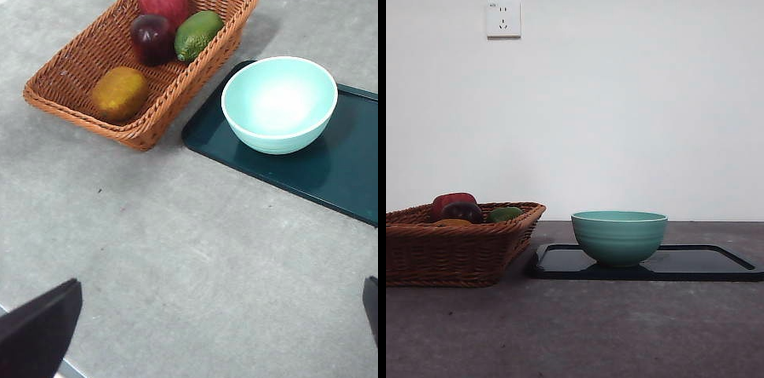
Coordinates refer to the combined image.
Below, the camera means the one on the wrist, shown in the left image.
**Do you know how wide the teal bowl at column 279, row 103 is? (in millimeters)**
122 millimeters

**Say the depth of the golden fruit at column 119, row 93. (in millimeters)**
450 millimeters

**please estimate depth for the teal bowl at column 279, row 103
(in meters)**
0.452 meters

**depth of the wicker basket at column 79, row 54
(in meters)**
0.510 meters

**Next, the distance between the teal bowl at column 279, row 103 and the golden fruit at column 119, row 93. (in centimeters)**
18.8 centimeters

